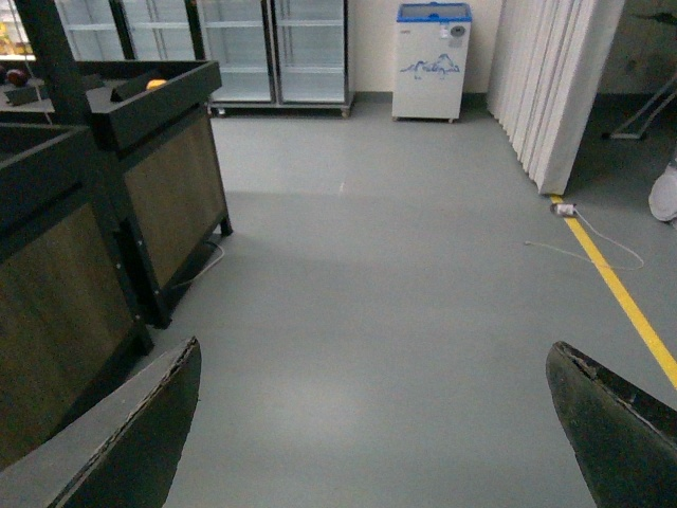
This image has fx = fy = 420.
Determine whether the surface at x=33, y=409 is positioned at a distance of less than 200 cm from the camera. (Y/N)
Y
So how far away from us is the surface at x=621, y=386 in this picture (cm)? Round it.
8 cm
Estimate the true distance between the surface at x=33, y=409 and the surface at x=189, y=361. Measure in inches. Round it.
42 in
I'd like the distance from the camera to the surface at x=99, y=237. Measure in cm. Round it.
107 cm
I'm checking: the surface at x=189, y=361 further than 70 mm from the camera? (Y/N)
Y
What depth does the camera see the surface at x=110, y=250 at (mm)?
1114 mm
